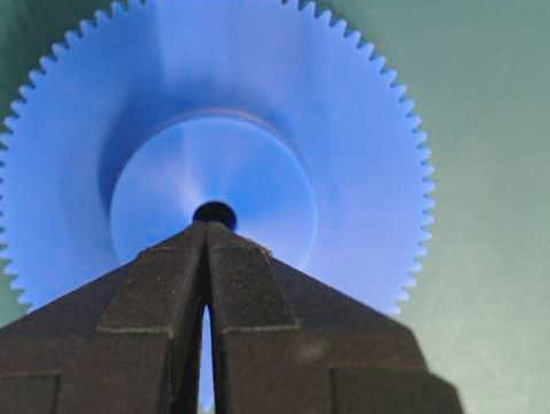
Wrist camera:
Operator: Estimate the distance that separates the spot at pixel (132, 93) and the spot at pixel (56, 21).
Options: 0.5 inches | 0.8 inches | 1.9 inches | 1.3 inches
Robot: 1.3 inches
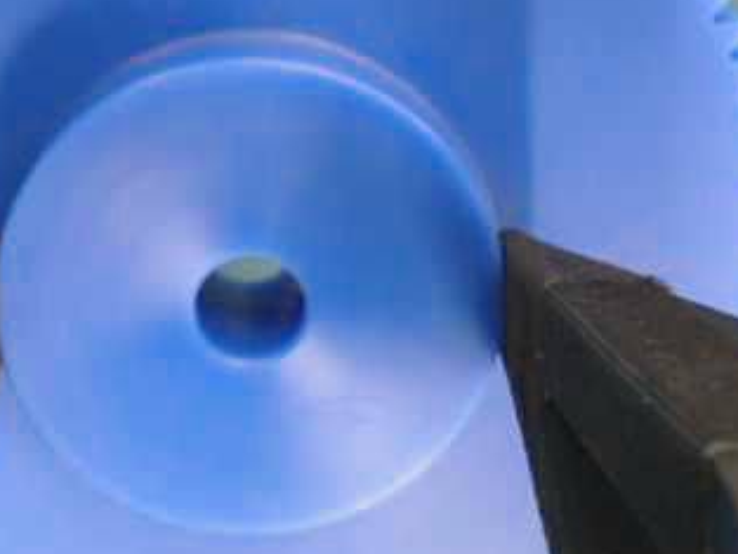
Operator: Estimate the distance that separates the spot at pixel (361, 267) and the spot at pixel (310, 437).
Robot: 0.8 inches
